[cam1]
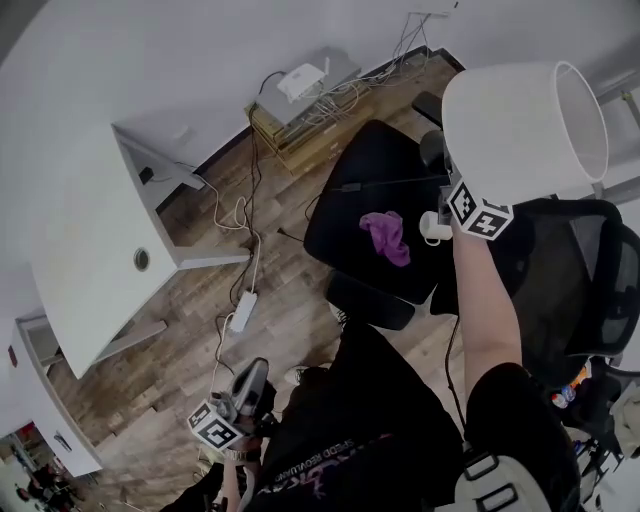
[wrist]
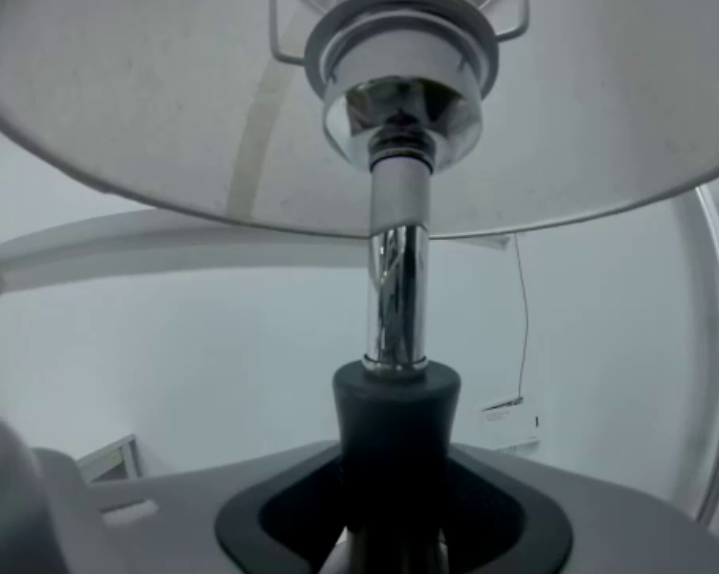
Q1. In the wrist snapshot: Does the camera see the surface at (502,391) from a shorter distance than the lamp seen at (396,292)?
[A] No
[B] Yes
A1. [A]

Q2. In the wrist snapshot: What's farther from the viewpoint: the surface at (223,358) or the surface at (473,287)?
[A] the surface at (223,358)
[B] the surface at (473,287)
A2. [B]

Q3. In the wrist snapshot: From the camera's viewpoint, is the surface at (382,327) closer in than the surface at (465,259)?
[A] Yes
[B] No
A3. [A]

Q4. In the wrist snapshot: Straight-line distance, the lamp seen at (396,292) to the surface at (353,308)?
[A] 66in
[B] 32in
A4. [B]

